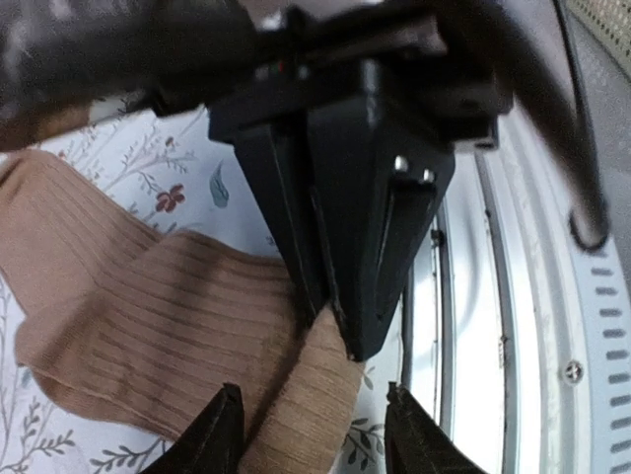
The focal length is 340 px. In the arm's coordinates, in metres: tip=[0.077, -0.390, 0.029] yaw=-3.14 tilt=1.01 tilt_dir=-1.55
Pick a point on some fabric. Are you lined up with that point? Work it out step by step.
Fabric: at (145, 320)
Going straight down, the gripper lands at: (313, 402)
Offset right in the picture ≈ -0.070 m
Offset up in the picture ≈ 0.030 m
Picture right, in the arm's axes = (cos(yaw), sin(yaw)) = (cos(-3.14), sin(-3.14)) = (-1.000, -0.002)
Picture up, in the arm's axes = (-sin(yaw), cos(yaw)) = (0.002, -1.000)
Move = offset right * picture right + offset up * picture up = -0.070 * (-1.000, -0.002) + 0.030 * (0.002, -1.000) = (0.070, -0.030) m
Target = tip + move = (0.077, -0.390) + (0.070, -0.030) = (0.147, -0.420) m
Distance to move = sqrt(0.070^2 + (-0.030)^2) = 0.076 m
Lined up (within 0.02 m)? 0.076 >= 0.02, so no
